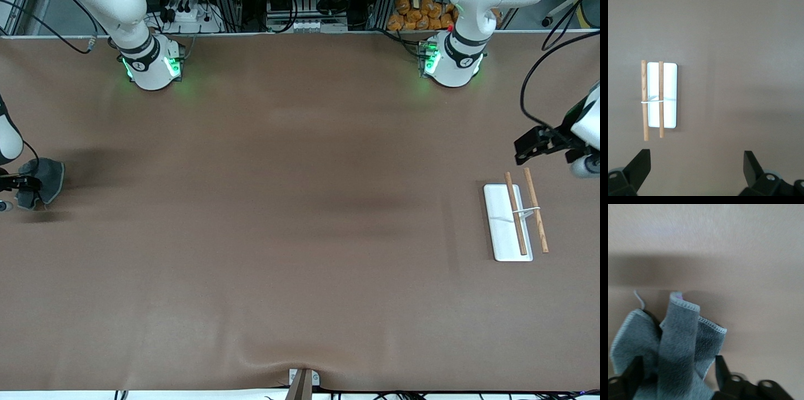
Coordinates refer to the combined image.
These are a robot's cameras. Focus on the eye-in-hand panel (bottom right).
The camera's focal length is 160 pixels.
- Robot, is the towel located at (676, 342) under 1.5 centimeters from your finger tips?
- no
